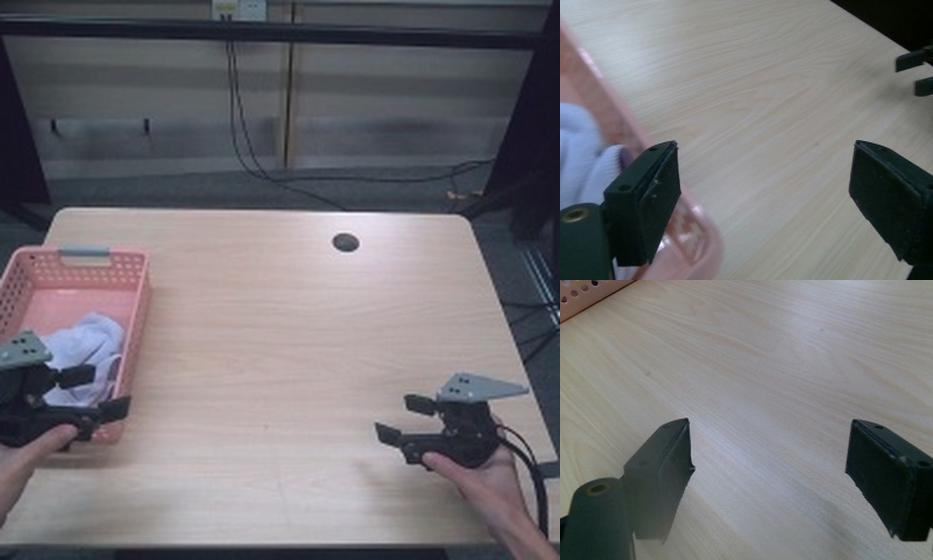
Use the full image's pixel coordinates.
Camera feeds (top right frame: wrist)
Please determine how far apart point (573, 45) and point (794, 87) are. Give it in cm. -> Somewhere around 27.6 centimetres.
Is point (851, 236) more in the foreground than point (794, 87)? -> yes
Not the pixel distance, the real one: how far is point (897, 82) from point (699, 137) (cm)? -> ~38.0 centimetres
distance from point (851, 236) to point (818, 259) (cm)? -> Close to 4.7 centimetres.
For this photo, is point (818, 259) or point (886, 56) closer to the camera? -> Point (818, 259) is nearer the lens.
Depth reading at point (897, 82) (cm)? -> I'd say 45.6 centimetres.
